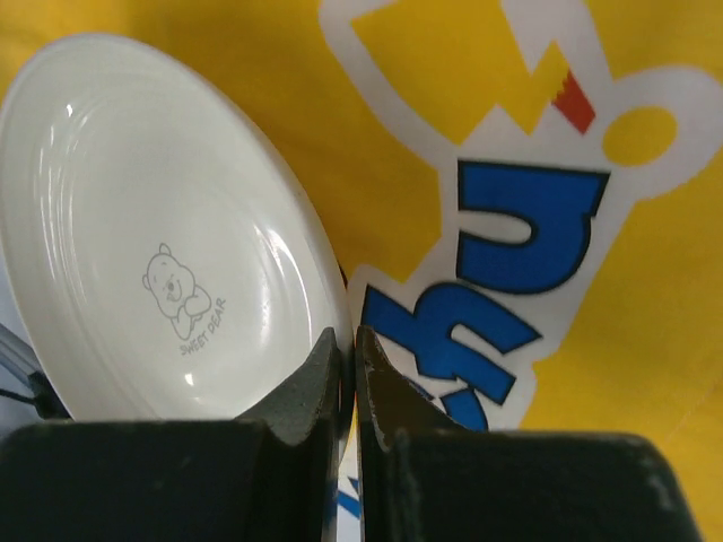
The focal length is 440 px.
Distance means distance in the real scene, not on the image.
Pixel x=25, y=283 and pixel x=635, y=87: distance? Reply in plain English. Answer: Straight-line distance, pixel x=25, y=283 to pixel x=635, y=87: 25.5 centimeters.
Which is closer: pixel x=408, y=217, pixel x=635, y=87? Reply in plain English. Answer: Of pixel x=408, y=217 and pixel x=635, y=87, the shallower in depth is pixel x=635, y=87.
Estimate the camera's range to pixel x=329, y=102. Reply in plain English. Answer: The z-distance from the camera to pixel x=329, y=102 is 15.6 centimeters.
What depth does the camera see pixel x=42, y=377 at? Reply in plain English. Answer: The estimated depth of pixel x=42, y=377 from the camera is 52.1 centimeters.
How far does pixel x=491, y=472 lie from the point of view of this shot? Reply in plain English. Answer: The distance from the camera to pixel x=491, y=472 comes out to 3.2 centimeters.
